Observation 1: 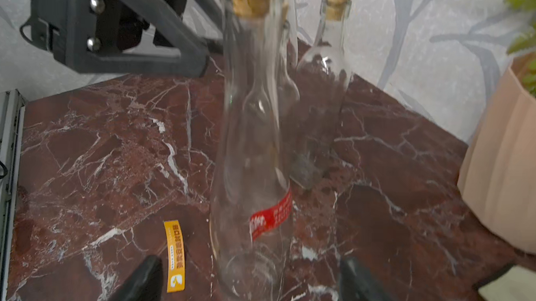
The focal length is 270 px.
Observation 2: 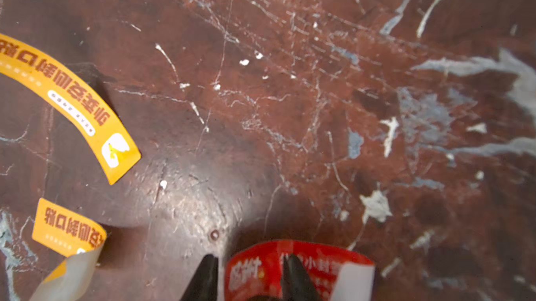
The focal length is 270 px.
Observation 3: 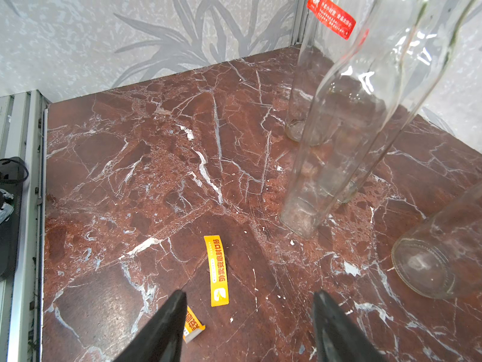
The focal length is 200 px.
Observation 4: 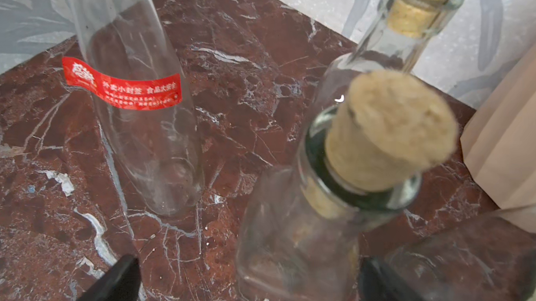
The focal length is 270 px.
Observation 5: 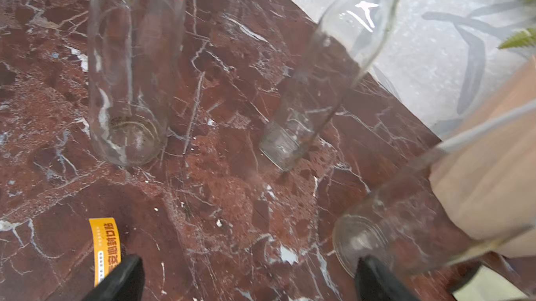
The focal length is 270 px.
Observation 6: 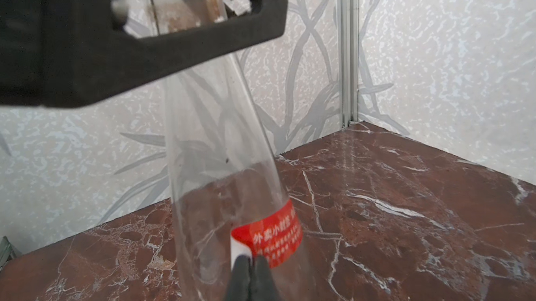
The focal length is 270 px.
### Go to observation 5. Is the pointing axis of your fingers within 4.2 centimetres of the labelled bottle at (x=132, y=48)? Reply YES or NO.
NO

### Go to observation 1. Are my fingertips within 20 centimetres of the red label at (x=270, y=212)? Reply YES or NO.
YES

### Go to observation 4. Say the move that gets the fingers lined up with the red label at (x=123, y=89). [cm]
left 7.6 centimetres, up 3.0 centimetres

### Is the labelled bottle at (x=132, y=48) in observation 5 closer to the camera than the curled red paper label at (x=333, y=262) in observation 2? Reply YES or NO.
NO

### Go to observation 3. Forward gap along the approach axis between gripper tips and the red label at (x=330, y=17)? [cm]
22.9 centimetres

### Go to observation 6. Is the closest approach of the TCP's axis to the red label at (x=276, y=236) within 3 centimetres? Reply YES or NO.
YES

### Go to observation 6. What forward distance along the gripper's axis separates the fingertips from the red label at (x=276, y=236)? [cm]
1.6 centimetres

